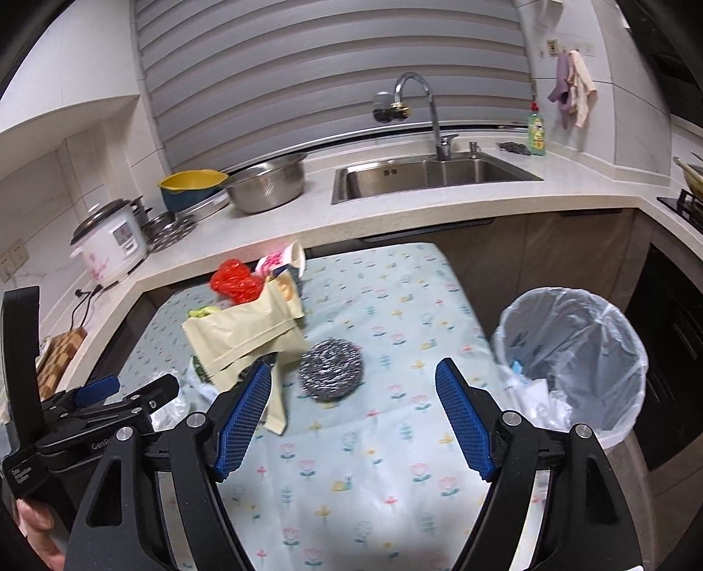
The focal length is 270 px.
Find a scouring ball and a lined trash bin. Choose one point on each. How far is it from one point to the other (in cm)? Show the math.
Scouring ball: at (331, 369), depth: about 28.6 cm
Lined trash bin: at (571, 352), depth: about 36.4 cm
Offset in the image plane: about 41.5 cm
Depth offset = 36.4 - 28.6 = 7.8 cm
Total distance = sqrt(offset in the image plane^2 + depth offset^2) = sqrt(41.5^2 + 7.8^2) = 42.2 cm
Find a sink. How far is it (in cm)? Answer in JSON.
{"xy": [435, 174], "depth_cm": 89.6}
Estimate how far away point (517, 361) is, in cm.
44.7
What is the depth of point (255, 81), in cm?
76.0
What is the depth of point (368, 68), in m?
0.760
